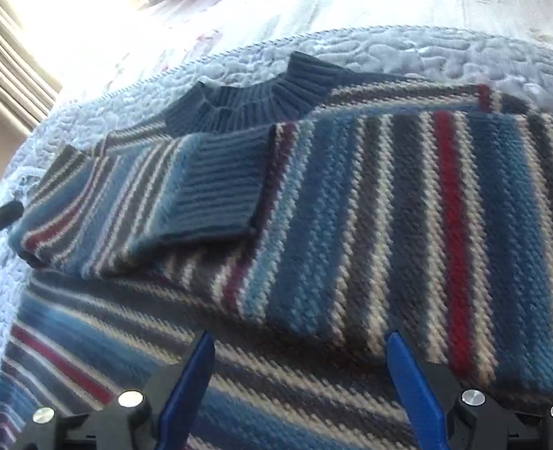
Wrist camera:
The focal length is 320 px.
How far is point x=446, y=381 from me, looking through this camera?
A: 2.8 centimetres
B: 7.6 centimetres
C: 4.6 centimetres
B
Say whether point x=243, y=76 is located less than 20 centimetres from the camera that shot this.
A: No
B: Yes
A
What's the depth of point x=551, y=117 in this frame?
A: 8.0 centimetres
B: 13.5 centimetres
B
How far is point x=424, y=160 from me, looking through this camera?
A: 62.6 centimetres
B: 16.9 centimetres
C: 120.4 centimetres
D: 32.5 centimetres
B
